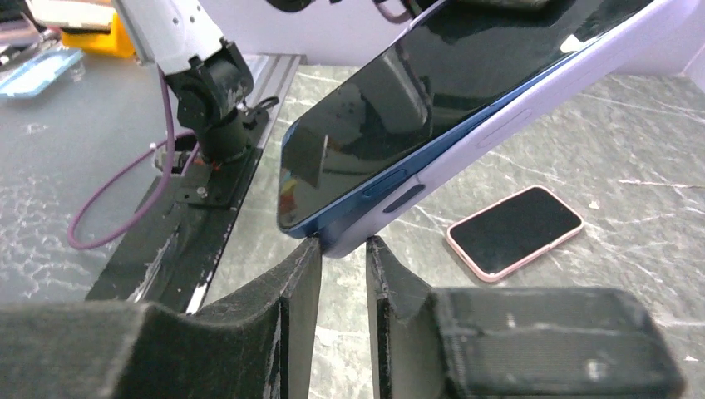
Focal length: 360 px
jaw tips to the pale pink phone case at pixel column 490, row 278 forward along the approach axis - 92 mm
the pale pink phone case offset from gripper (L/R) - right: 139 mm
